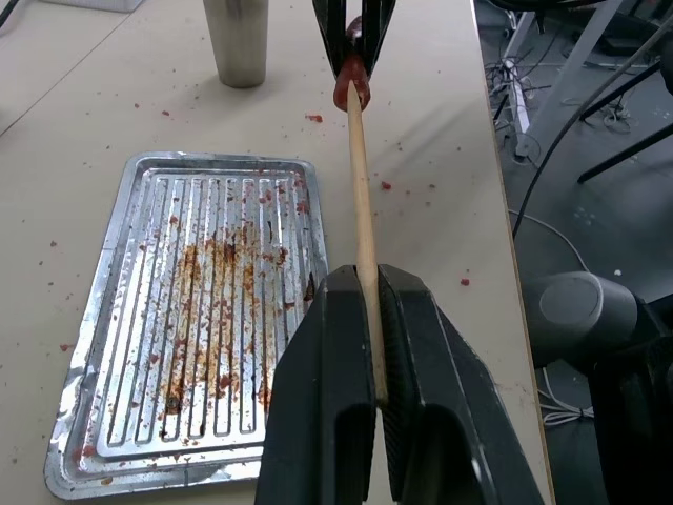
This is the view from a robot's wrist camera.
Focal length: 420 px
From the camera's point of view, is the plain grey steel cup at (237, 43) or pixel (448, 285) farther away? plain grey steel cup at (237, 43)
